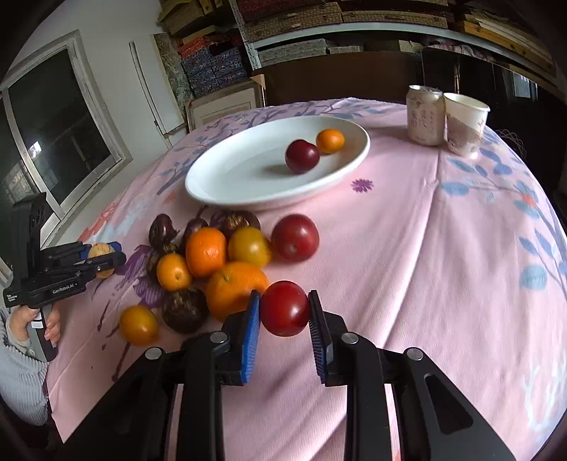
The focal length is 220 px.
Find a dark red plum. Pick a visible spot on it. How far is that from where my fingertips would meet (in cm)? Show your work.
Where the fingertips would meet: at (286, 302), depth ~ 12.9 cm
Dark red plum: at (284, 307), depth ~ 10.5 cm
Ahead = object depth - fingertip depth = 10.5 - 12.9 = -2.4 cm
Right of the fingertips ~ -0.1 cm
Down from the fingertips ~ -0.4 cm
Straight-line distance = sqrt(ahead**2 + right**2 + down**2) = sqrt((-2.4)**2 + (-0.1)**2 + (-0.4)**2) = 2.4 cm
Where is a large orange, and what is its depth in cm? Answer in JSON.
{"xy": [235, 289], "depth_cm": 13.4}
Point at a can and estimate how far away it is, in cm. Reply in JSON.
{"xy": [425, 115], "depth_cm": 22.7}
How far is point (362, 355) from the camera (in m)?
0.065
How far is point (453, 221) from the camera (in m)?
0.159
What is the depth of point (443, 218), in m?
0.165
